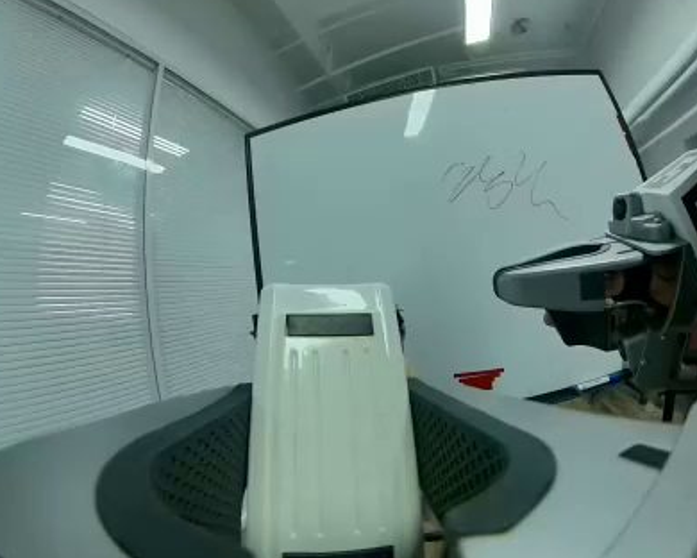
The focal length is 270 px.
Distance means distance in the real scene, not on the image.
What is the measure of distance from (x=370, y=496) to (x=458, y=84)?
0.930 metres

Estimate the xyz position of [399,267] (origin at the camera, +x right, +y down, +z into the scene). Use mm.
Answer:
(132, -29, 693)

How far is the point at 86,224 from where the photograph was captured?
0.667 meters

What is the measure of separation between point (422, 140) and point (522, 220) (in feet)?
1.123

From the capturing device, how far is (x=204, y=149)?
3.985ft

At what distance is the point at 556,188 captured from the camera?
617 millimetres

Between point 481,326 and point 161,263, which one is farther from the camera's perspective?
point 161,263

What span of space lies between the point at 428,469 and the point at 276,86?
248.7 cm

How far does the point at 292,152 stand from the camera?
0.754m

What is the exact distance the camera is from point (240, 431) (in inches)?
2.87

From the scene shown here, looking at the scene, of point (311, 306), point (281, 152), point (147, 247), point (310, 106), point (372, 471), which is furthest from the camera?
point (310, 106)

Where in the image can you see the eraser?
(572, 281)

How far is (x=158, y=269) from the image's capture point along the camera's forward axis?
958 millimetres

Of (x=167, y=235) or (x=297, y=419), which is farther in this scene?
(x=167, y=235)

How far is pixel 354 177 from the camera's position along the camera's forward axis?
71.9 centimetres

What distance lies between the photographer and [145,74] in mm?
801

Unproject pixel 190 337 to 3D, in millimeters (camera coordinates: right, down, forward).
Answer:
(-716, 277, 1101)

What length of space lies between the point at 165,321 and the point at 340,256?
0.826 m
